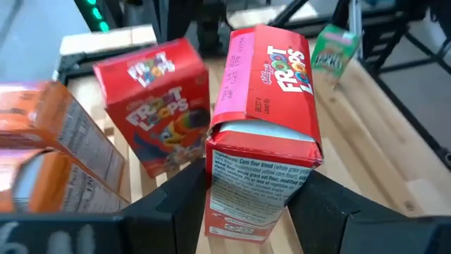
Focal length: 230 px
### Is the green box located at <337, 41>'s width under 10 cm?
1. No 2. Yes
2.

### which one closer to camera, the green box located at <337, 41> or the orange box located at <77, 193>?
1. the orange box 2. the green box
1.

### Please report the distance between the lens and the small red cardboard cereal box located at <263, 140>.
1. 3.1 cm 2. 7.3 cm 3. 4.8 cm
2.

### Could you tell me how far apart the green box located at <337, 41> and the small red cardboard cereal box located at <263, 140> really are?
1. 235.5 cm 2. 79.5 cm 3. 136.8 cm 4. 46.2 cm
4.

